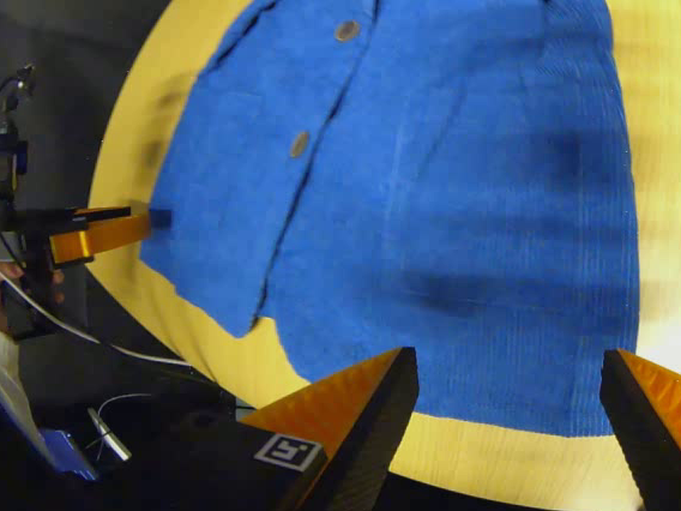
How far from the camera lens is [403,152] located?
0.731ft

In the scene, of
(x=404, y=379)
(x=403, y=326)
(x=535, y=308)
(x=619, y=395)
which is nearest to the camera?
(x=619, y=395)

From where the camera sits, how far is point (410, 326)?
0.692 feet

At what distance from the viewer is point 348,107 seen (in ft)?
0.822

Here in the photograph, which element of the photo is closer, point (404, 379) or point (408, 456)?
point (404, 379)

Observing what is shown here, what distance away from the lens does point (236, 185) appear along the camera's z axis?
29.9 cm

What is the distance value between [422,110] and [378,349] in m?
0.166

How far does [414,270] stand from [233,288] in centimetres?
15.1

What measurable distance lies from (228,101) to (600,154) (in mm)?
304

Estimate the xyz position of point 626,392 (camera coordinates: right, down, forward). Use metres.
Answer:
(0.084, 0.055, 0.091)

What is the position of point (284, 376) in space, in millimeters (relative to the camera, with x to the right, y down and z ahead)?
(-48, 101, 279)

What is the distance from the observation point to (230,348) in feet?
1.042

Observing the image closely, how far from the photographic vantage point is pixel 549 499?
16.9cm

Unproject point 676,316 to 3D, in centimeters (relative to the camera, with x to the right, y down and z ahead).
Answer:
(16.3, 4.3, 13.8)

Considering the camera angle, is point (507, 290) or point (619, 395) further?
point (507, 290)

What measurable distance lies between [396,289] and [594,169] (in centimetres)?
13.3

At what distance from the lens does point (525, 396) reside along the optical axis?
0.174m

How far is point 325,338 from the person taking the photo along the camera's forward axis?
243 mm

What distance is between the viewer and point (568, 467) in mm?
164

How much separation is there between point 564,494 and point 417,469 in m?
0.095

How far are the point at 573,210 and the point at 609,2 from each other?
0.175 meters

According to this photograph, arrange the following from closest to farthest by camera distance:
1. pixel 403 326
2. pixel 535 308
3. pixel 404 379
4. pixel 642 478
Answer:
pixel 642 478 → pixel 404 379 → pixel 535 308 → pixel 403 326

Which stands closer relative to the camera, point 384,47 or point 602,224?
point 602,224
